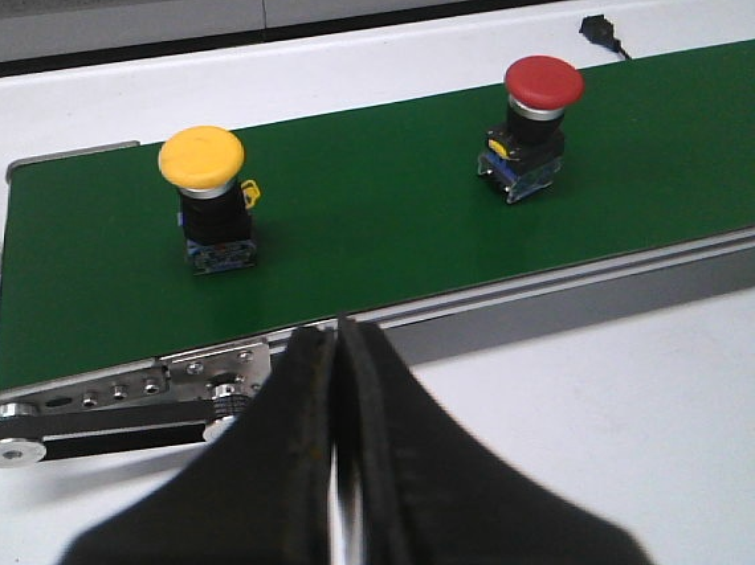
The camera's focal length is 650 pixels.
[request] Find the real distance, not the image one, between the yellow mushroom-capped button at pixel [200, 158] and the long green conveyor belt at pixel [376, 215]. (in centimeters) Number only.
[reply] 12.0
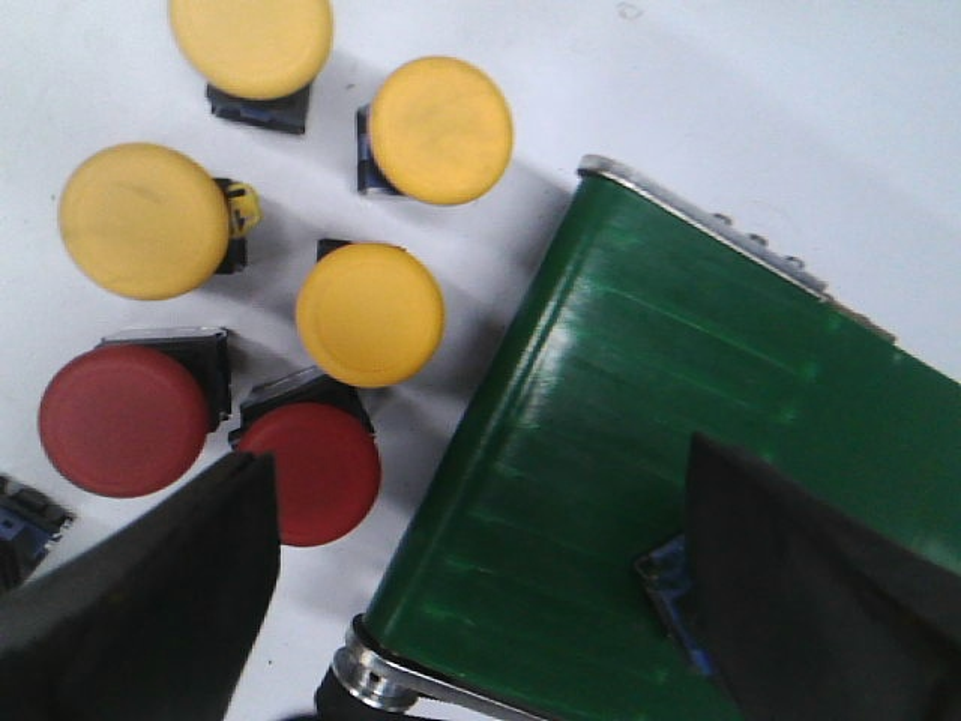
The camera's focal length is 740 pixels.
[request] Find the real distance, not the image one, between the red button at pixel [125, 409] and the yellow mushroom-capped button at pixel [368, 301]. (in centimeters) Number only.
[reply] 6.4
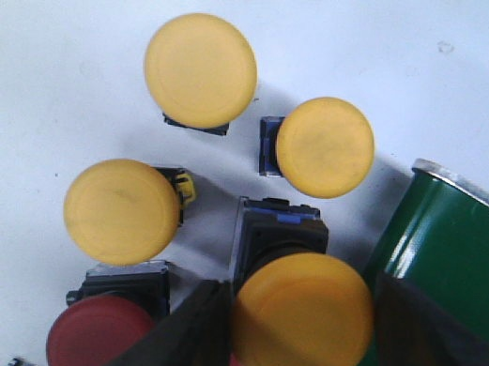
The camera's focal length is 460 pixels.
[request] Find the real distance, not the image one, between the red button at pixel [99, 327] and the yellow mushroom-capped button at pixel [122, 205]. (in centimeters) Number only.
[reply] 4.4
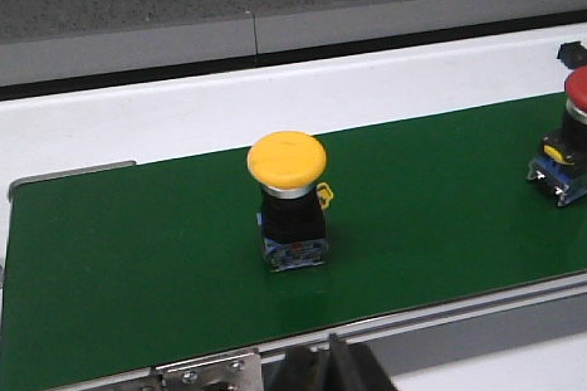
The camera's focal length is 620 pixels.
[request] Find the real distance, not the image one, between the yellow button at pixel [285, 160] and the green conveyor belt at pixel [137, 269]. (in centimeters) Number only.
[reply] 11.6
